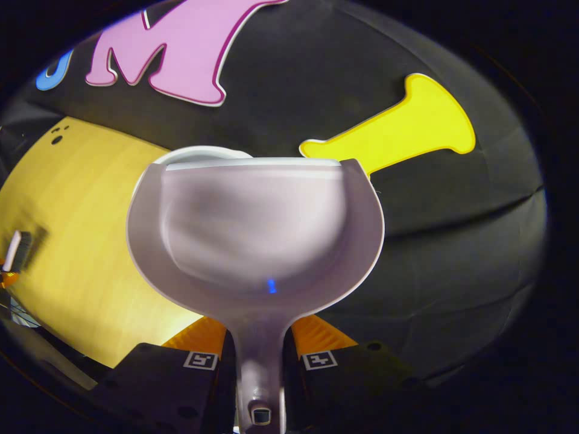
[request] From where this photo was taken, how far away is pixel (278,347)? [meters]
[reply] 0.085 m
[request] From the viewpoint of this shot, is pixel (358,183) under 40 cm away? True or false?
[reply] True
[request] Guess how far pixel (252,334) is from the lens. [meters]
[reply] 0.093 m
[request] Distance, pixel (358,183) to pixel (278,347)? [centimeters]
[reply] 17.6 cm
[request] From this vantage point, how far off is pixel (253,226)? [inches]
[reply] 6.9 in
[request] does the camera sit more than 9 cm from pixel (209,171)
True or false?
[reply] True
